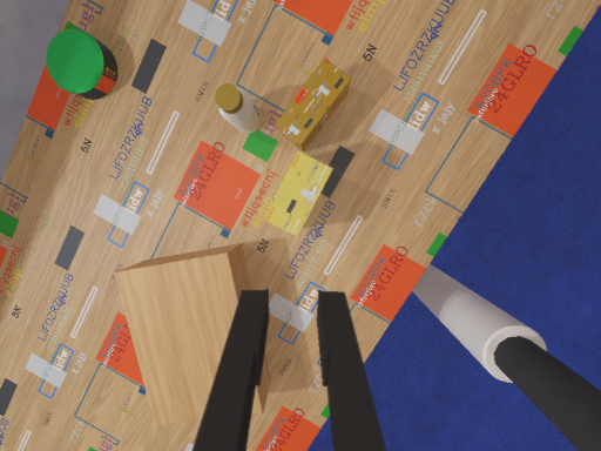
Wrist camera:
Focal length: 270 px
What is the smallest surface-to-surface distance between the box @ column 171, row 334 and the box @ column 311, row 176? 3 in
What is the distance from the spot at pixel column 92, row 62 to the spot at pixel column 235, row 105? 9 in
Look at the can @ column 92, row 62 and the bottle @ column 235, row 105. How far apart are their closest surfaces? 7 in
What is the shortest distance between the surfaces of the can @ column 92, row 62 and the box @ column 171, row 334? 10 in
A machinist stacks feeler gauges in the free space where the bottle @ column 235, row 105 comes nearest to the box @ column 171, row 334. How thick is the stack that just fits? 7 in
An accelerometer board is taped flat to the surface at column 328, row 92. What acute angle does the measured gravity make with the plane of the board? 90°
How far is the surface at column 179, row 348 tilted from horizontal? 0°
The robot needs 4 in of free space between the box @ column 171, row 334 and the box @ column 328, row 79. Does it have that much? yes
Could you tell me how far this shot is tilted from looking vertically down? 8°
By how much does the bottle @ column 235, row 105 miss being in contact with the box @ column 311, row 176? 3 in
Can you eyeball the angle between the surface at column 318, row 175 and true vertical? 90°
